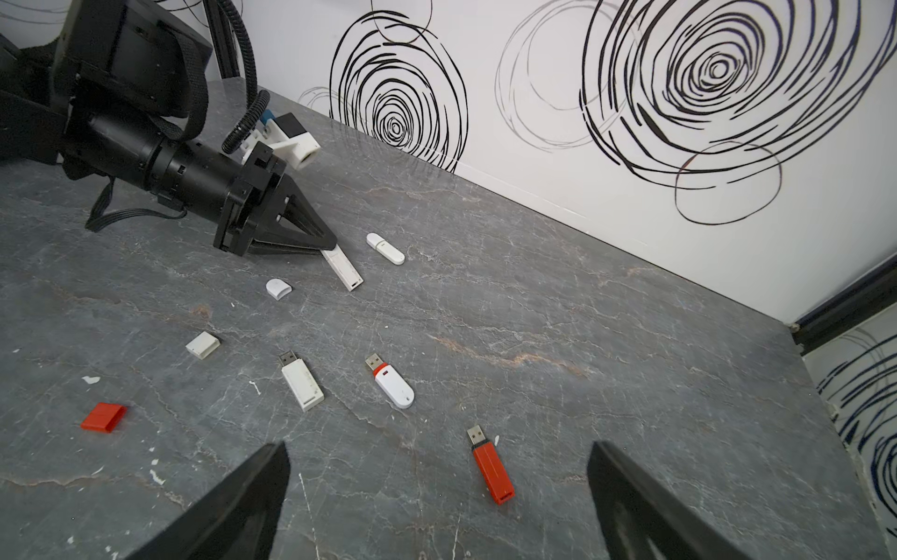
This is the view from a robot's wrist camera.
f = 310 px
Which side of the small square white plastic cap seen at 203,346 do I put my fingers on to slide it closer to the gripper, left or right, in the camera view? left
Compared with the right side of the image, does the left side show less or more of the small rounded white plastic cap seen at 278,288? more
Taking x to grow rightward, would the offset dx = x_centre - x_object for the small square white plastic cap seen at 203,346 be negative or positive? positive
